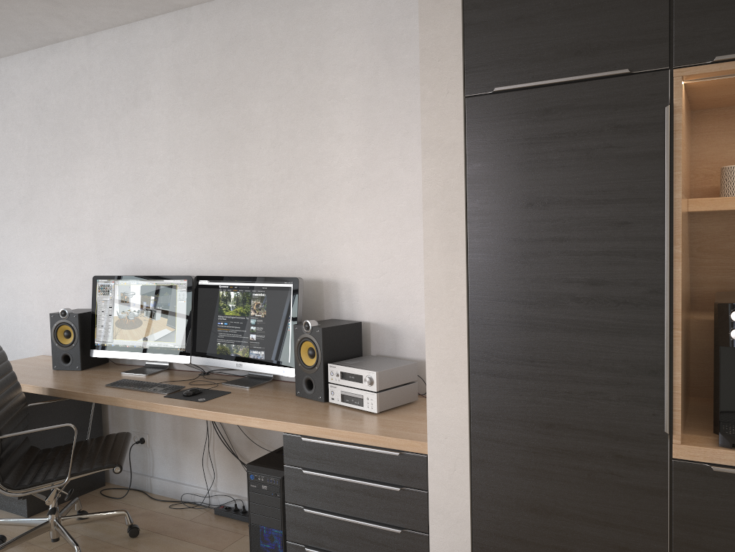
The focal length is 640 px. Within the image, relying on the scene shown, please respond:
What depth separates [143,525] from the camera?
3.31 m

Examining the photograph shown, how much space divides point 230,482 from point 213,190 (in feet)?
5.15

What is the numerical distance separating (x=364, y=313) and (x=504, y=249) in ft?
3.54

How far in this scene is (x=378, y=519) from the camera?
230 cm

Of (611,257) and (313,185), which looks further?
(313,185)

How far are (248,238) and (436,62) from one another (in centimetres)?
154

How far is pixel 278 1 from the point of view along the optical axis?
3.09 metres

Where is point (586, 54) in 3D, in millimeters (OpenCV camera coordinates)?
(639, -646, 1856)

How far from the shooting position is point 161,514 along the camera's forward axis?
3.44 m

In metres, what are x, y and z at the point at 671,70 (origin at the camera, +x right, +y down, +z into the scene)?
(0.85, -0.57, 1.77)

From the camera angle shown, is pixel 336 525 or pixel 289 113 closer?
pixel 336 525

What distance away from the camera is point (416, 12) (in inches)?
108

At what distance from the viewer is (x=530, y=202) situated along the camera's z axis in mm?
1963

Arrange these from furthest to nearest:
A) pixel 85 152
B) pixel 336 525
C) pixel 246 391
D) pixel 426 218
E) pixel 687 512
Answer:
pixel 85 152 > pixel 246 391 > pixel 336 525 > pixel 426 218 > pixel 687 512

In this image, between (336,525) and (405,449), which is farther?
(336,525)

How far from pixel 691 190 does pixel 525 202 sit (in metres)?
0.73

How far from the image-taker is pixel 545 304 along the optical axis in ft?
6.43

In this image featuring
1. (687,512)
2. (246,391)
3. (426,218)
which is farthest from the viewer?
(246,391)

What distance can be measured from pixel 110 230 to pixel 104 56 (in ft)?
3.31

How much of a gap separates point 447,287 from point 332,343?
831 millimetres

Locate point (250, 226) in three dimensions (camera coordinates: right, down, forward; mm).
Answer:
(-602, -256, 3263)

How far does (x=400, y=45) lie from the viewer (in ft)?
9.16

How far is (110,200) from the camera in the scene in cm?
376
